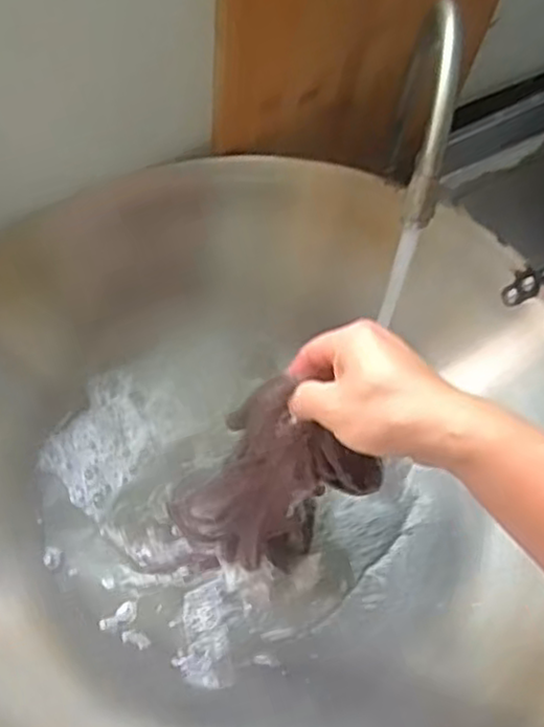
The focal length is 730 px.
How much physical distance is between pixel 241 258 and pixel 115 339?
0.483 ft

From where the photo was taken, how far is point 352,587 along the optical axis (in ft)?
2.174

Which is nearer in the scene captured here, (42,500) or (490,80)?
(42,500)

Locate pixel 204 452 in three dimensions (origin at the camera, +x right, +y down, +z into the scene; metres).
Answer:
(-0.067, 0.088, 0.707)

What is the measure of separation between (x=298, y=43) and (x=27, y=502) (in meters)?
0.455

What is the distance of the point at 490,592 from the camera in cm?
61.1

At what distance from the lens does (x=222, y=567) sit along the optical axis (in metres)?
0.649

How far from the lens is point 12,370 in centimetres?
67.4

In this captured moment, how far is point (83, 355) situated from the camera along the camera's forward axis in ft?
2.358

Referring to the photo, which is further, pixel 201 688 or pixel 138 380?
pixel 138 380

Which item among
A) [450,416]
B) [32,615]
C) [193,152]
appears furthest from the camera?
[193,152]

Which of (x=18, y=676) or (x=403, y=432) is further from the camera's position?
(x=18, y=676)

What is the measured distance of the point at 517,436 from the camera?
0.396 m

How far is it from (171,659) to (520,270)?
0.453 metres

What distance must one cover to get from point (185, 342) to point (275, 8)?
0.289 meters

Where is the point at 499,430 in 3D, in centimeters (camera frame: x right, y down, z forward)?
(11.7, 3.8, 40.0)

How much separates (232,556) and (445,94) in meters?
0.392

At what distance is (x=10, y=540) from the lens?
617 mm

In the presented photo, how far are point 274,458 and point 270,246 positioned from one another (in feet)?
0.988

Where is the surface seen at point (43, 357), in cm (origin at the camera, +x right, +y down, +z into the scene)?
(-22.1, -0.5, 69.6)

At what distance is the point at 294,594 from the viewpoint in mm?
643

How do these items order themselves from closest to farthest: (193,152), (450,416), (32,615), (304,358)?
(450,416), (304,358), (32,615), (193,152)

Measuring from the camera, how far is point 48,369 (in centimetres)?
69.7
